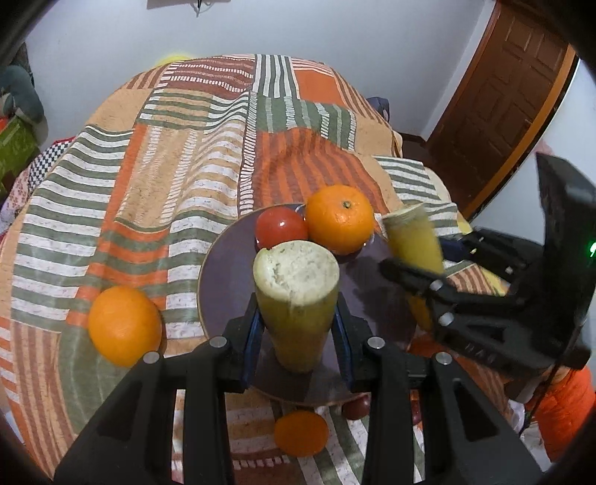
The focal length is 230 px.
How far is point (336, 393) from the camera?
137 mm

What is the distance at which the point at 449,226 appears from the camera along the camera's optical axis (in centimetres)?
30.3

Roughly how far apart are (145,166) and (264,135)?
0.588 feet

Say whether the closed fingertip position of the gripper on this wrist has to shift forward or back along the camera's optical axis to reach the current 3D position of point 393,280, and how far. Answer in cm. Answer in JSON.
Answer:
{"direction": "forward", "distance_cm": 2.2}

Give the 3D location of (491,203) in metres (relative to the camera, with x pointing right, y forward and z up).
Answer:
(1.082, 0.933, 0.208)

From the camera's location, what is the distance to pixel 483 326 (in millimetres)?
84

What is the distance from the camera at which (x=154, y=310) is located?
143 millimetres

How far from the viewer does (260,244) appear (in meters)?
0.192

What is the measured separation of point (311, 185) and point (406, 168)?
0.654ft

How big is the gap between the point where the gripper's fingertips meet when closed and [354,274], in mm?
101

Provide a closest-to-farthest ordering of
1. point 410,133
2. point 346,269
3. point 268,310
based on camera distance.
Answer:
point 268,310 → point 346,269 → point 410,133

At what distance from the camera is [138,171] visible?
23.4cm

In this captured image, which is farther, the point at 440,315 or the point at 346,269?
the point at 346,269

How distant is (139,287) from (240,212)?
0.418 feet

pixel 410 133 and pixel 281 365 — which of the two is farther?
pixel 410 133

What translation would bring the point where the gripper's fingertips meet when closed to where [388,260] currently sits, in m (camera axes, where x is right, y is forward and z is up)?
(0.063, 0.021, 0.021)

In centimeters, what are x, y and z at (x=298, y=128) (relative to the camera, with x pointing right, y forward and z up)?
(-0.1, 32.3, 17.1)

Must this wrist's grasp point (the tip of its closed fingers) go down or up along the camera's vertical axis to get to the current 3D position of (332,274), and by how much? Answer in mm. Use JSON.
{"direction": "up", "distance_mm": 22}

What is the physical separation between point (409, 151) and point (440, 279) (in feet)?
6.596

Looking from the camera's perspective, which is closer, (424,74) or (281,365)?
(281,365)

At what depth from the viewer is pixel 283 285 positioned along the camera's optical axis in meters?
0.081

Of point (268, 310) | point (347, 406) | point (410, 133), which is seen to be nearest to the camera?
point (268, 310)

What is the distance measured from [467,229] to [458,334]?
13.93 inches

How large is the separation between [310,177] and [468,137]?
1955 mm

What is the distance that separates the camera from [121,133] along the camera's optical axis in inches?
9.39

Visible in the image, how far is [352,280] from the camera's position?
211 millimetres

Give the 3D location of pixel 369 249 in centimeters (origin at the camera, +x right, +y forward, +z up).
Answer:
(7.3, 23.2, -1.0)
